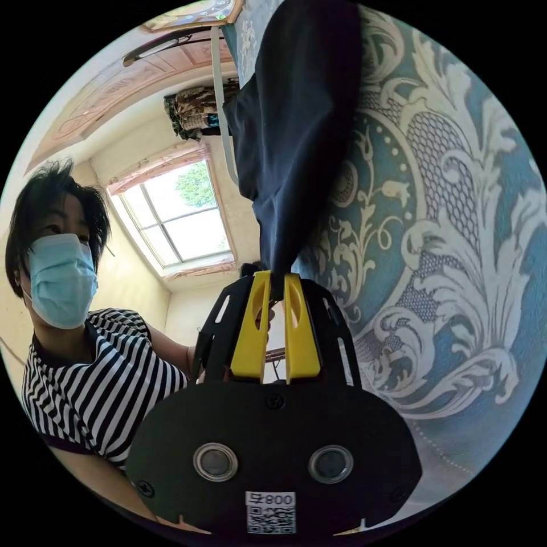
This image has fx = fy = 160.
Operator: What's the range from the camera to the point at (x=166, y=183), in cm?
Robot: Roughly 172.6 centimetres.
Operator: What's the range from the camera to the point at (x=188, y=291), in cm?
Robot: Roughly 316.7 centimetres.
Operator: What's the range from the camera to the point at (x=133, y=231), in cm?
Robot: Roughly 199.5 centimetres.
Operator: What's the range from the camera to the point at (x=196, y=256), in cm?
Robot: Roughly 292.1 centimetres.
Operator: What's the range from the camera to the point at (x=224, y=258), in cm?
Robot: Roughly 291.1 centimetres.
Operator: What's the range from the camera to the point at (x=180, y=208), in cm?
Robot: Roughly 210.7 centimetres.
